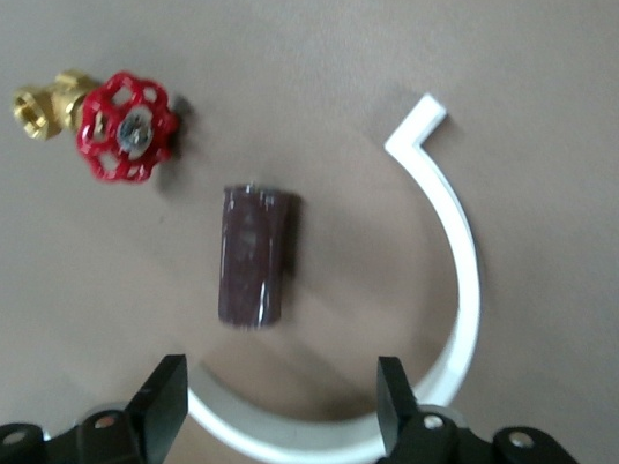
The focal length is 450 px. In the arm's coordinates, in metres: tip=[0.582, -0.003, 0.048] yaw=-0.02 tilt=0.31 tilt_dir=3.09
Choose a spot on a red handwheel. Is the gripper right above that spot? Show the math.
Red handwheel: at (125, 128)
Going straight down, the gripper lands at: (321, 341)
Gap right in the picture ≈ -0.072 m
Gap up in the picture ≈ 0.101 m
Picture right, in the arm's axes = (cos(yaw), sin(yaw)) = (cos(-0.02), sin(-0.02)) = (1.000, -0.020)
Picture up, in the arm's axes = (-sin(yaw), cos(yaw)) = (0.020, 1.000)
Move = gap right * picture right + gap up * picture up = -0.072 * (1.000, -0.020) + 0.101 * (0.020, 1.000) = (-0.070, 0.102) m
New position = tip + move = (0.582, -0.003) + (-0.070, 0.102) = (0.512, 0.099) m
Distance to move = sqrt((-0.070)^2 + 0.102^2) = 0.124 m
Lined up (within 0.02 m)? 0.124 >= 0.02, so no
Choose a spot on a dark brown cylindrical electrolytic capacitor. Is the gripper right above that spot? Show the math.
Dark brown cylindrical electrolytic capacitor: at (252, 257)
Going straight down, the gripper lands at: (321, 341)
Gap right in the picture ≈ -0.024 m
Gap up in the picture ≈ 0.044 m
Picture right, in the arm's axes = (cos(yaw), sin(yaw)) = (cos(-0.02), sin(-0.02)) = (1.000, -0.020)
Picture up, in the arm's axes = (-sin(yaw), cos(yaw)) = (0.020, 1.000)
Move = gap right * picture right + gap up * picture up = -0.024 * (1.000, -0.020) + 0.044 * (0.020, 1.000) = (-0.023, 0.044) m
New position = tip + move = (0.582, -0.003) + (-0.023, 0.044) = (0.559, 0.041) m
Distance to move = sqrt((-0.023)^2 + 0.044^2) = 0.050 m
Lined up (within 0.02 m)? 0.050 >= 0.02, so no
